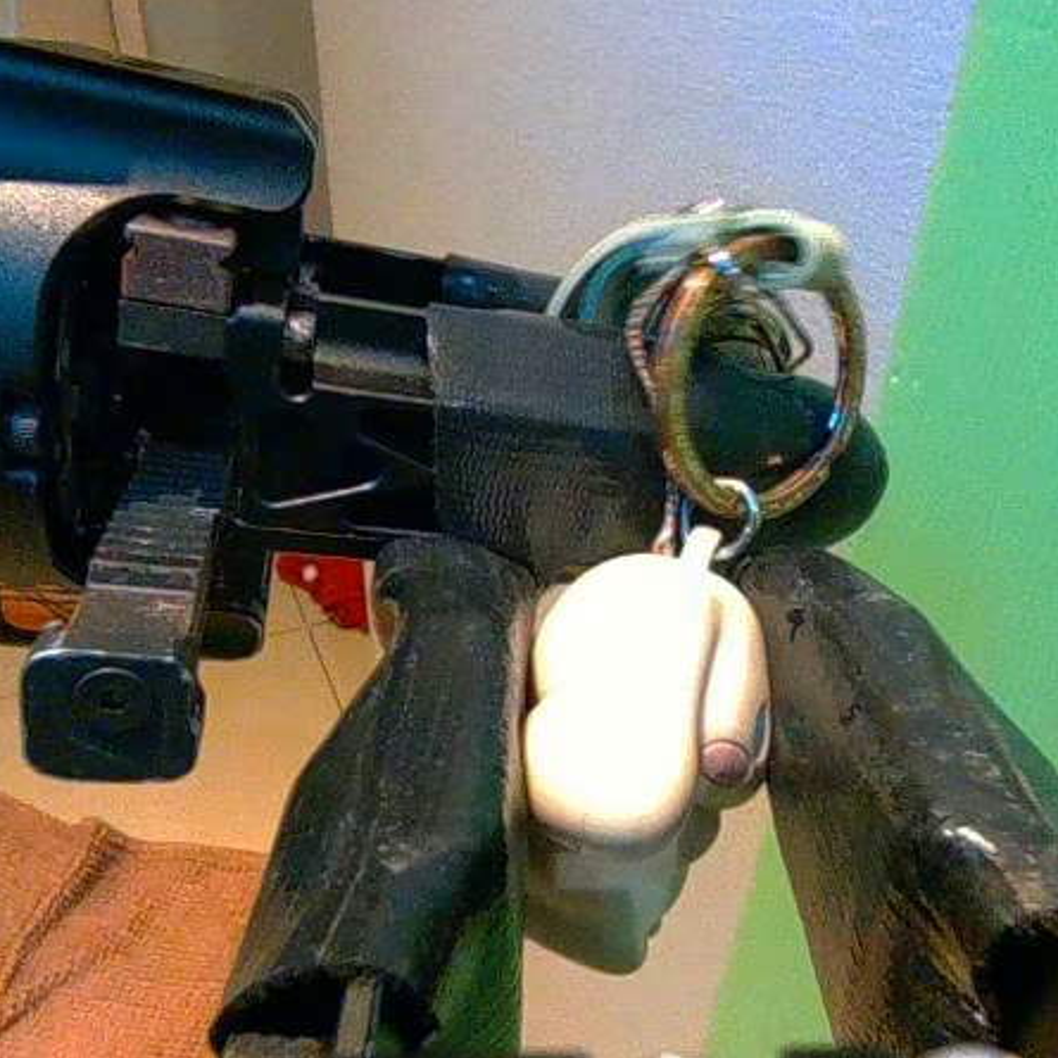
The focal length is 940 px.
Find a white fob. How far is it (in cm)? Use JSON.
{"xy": [647, 719], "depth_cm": 7.7}
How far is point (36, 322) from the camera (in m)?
0.090
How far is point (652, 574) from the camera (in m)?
0.089
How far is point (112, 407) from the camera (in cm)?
10.4
